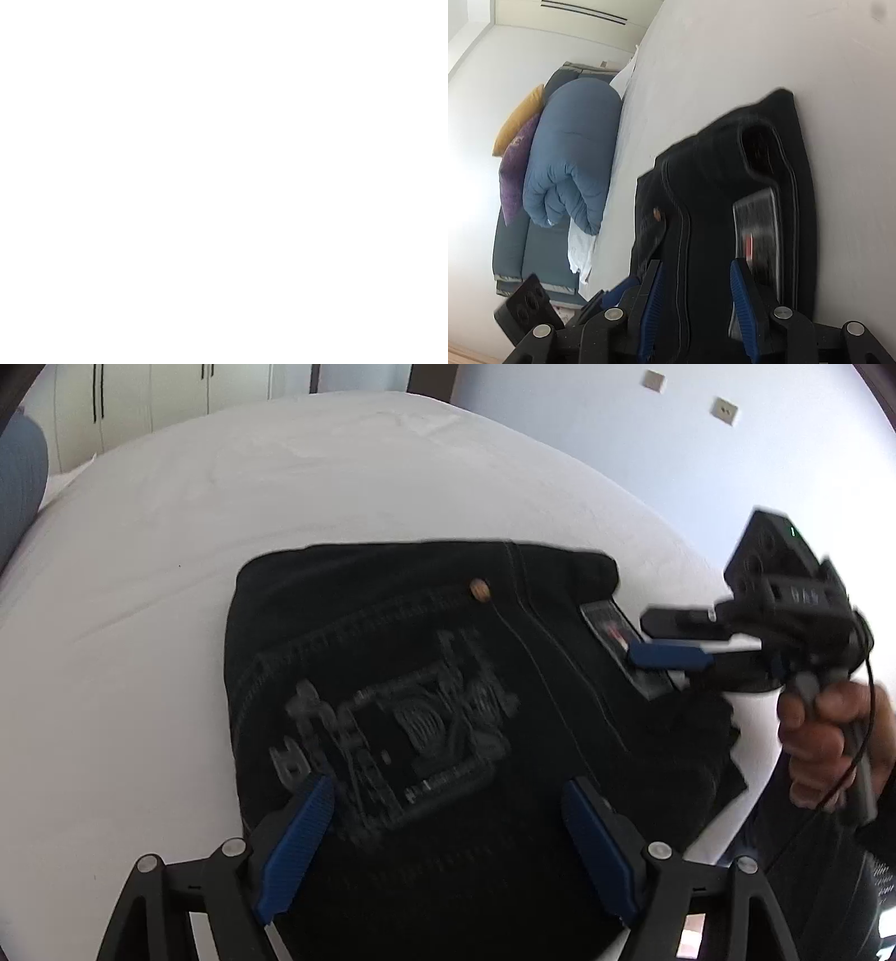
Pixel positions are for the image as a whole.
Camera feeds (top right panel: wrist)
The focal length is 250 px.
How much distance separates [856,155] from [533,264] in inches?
73.61

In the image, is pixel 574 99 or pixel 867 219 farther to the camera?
pixel 574 99

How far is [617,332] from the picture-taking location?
66mm

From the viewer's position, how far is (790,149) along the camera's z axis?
0.122m

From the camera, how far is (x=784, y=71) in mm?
157

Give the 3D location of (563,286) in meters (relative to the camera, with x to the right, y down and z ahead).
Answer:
(-0.792, 0.705, 1.503)

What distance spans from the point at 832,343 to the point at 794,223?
0.063 m

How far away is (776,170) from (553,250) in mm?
1750

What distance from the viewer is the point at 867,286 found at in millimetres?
72

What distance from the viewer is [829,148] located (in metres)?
0.110

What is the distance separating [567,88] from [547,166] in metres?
0.487

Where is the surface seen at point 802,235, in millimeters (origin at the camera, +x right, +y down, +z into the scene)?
(62, 25, 104)

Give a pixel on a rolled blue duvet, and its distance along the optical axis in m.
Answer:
(573, 155), 0.884 m

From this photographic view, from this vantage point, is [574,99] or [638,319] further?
[574,99]

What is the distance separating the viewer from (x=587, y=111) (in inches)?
40.80

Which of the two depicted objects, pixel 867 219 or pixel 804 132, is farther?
pixel 804 132

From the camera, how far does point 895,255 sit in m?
0.065

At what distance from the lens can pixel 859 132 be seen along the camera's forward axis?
0.094 meters
